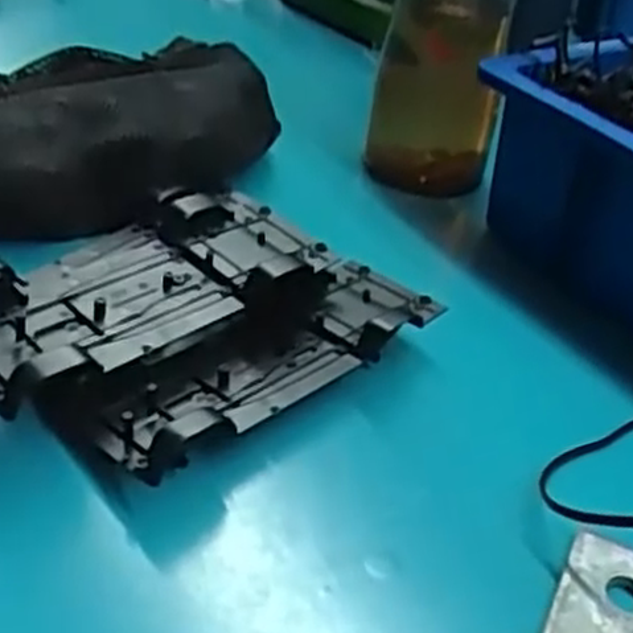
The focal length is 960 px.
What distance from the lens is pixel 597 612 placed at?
38.4 centimetres

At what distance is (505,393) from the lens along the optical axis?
0.502 meters

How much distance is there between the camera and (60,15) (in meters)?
0.880

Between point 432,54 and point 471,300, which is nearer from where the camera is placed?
point 471,300

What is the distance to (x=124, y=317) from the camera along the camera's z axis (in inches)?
18.02

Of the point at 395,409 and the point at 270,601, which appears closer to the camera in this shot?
the point at 270,601

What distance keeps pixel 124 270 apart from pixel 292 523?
0.157 m

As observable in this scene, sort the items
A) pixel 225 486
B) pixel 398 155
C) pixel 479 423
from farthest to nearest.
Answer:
pixel 398 155 → pixel 479 423 → pixel 225 486

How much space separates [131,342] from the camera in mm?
442

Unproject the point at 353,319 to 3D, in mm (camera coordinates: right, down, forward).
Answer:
(20, 1, 506)

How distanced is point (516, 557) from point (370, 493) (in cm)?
7.0

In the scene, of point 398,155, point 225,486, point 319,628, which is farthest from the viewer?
point 398,155

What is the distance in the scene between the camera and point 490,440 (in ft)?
1.530

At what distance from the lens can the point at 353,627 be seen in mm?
375

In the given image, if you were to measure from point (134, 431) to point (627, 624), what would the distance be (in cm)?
22.4

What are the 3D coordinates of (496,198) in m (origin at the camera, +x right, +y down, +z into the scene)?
(0.119, -0.078, 0.630)

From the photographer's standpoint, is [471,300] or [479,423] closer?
[479,423]

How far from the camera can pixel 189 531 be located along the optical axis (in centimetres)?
41.3

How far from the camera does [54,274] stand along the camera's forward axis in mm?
491

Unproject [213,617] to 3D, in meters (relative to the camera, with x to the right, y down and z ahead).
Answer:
(-0.039, 0.116, 0.371)

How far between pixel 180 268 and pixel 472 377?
6.47 inches

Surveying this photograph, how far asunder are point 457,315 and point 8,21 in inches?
21.84

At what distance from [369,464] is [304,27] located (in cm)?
61.4
